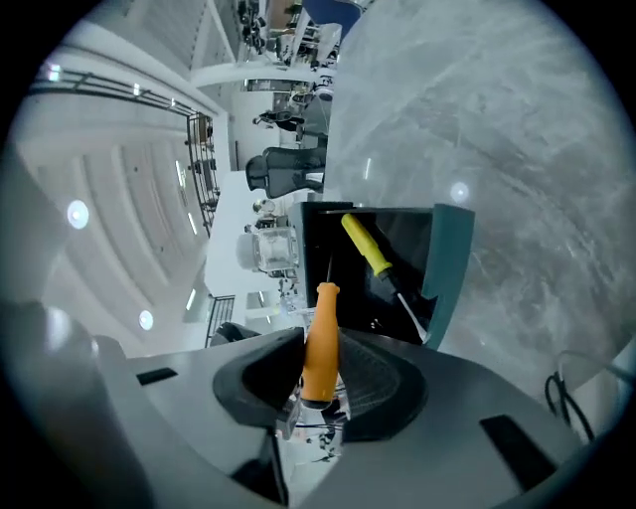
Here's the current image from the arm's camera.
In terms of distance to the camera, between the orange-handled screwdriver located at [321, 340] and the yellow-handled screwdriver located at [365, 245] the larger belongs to the yellow-handled screwdriver.
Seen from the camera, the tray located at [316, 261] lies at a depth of 0.20 meters.
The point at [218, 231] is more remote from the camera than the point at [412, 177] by 3.32 meters.
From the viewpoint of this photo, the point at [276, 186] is 1.27 meters away.
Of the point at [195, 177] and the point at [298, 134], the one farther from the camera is the point at [195, 177].
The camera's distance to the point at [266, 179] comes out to 1.14 meters.
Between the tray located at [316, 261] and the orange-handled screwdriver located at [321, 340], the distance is 0.11 meters.
